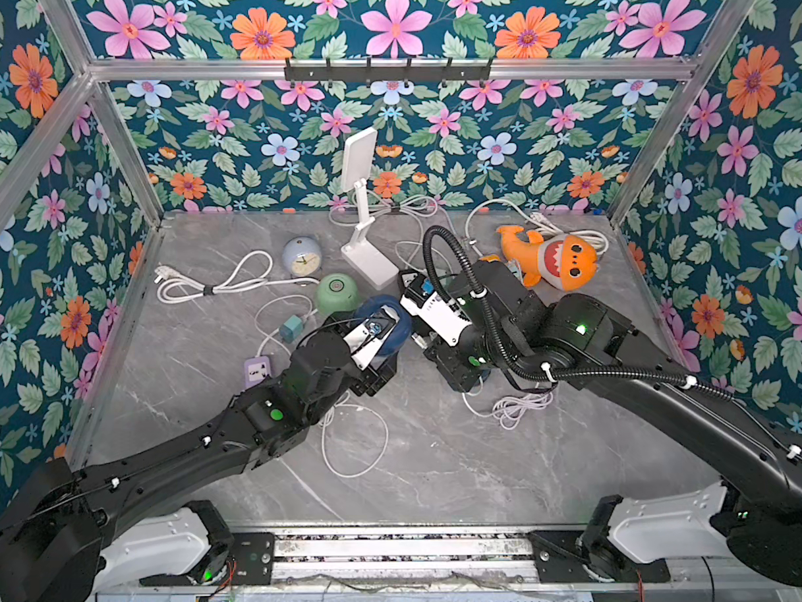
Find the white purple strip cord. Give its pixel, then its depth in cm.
(253, 270), 111.6 cm
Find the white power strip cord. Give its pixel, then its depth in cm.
(541, 222), 117.9 cm
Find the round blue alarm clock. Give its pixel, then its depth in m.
(302, 256), 1.043 m
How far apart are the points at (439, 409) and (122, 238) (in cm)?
81.3
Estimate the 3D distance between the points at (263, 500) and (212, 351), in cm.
31.6
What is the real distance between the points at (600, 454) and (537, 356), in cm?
52.9
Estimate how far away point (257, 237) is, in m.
1.20
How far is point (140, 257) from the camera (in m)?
1.20
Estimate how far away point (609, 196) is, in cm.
123.9
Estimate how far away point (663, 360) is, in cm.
45.0
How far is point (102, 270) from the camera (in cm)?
104.8
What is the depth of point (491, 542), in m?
0.77
